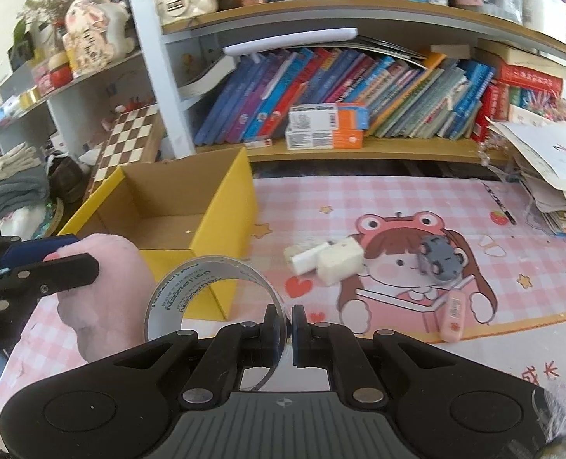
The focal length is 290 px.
the chessboard z distance from camera (mm) ... 537
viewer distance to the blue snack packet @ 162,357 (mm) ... No blue snack packet visible
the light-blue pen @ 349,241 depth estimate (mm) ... Not in frame
camera-to-box @ 230,201 distance (mm) ... 345
